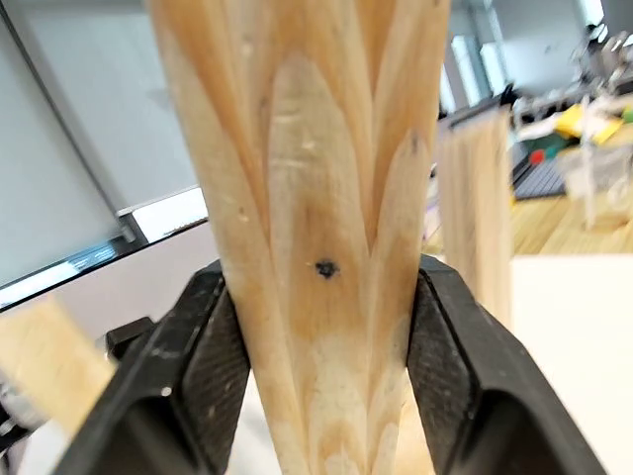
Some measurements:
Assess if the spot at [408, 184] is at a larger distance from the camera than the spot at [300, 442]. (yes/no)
No
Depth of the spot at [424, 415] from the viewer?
6.8 cm
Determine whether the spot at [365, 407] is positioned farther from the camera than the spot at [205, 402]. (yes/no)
Yes
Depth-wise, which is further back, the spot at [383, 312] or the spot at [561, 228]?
The spot at [561, 228]
